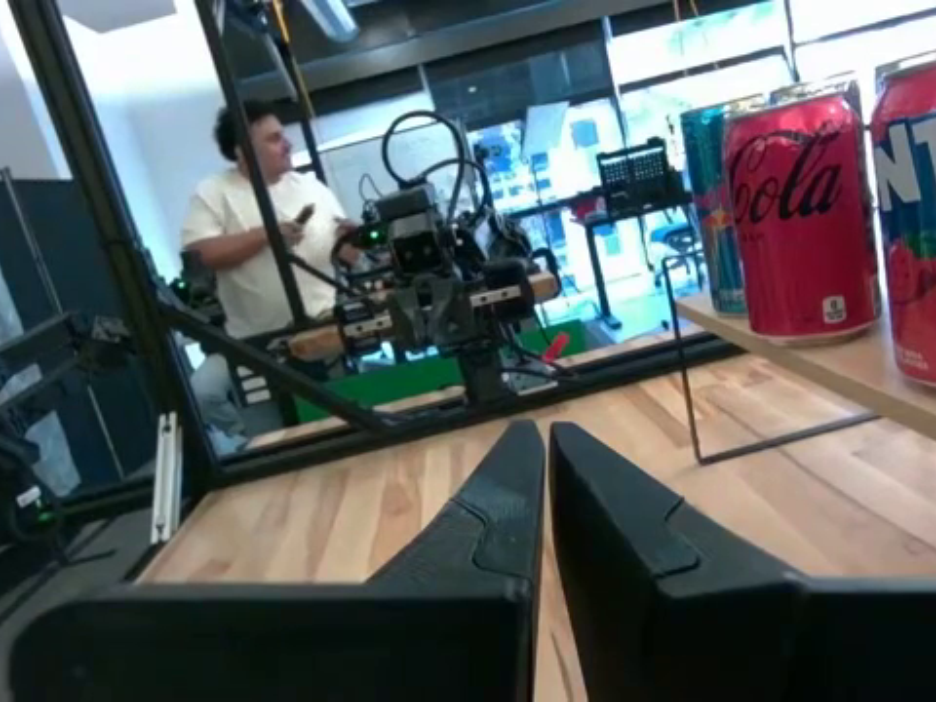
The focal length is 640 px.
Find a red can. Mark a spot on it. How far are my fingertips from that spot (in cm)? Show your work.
Where the fingertips would meet: at (559, 457), depth ≈ 10.9 cm
Red can: at (792, 143), depth ≈ 30.0 cm
Ahead = object depth − fingertip depth = 30.0 − 10.9 = 19.1 cm
Right of the fingertips ≈ 12.9 cm
Down from the fingertips ≈ -11.6 cm
Straight-line distance = √(ahead² + right² + down²) = √(19.1² + 12.9² + (-11.6)²) = 25.8 cm
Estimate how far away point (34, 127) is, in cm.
334.3
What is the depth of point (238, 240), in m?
1.96
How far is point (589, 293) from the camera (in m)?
4.70
